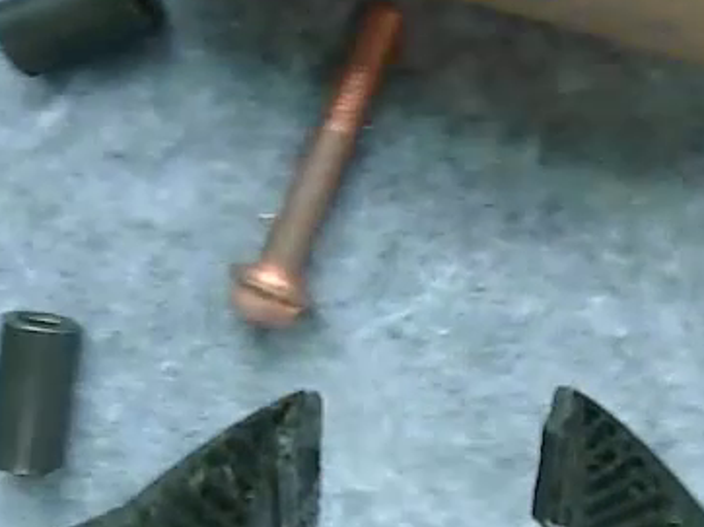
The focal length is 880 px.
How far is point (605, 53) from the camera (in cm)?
18.5
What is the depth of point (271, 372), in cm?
20.0
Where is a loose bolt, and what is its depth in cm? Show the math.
Pixel: (325, 166)
Endpoints: (258, 325), (368, 5)
Size in pixels = √((368 − 258)² + (325 − 5)²) = 338 px
True size ≈ 7.3 cm
Distance from the camera = focal length × true size ÷ size in pixels = 880 × 7.3 ÷ 338 = 19.0 cm
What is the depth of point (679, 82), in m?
0.183
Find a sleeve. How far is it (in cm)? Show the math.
Pixel: (34, 389)
Endpoints: (22, 475), (44, 314)
Size in pixels = √((44 − 22)² + (475 − 314)²) = 162 px
True size ≈ 3.6 cm
Distance from the camera = focal length × true size ÷ size in pixels = 880 × 3.6 ÷ 162 = 19.6 cm
